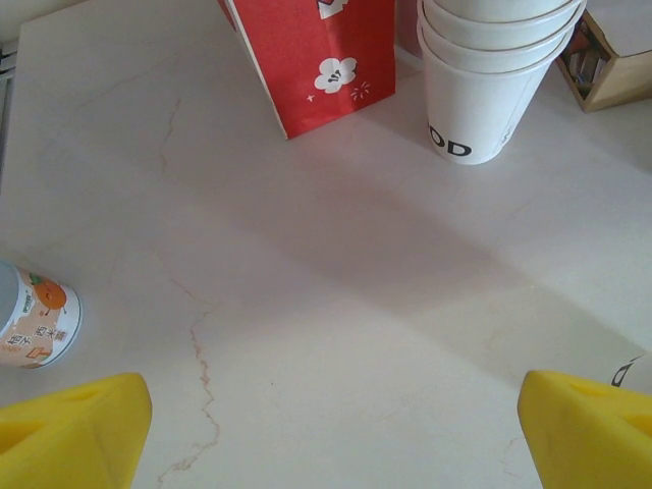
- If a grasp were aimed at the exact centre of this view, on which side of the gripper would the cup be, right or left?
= right
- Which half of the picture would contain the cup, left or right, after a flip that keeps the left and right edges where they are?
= right
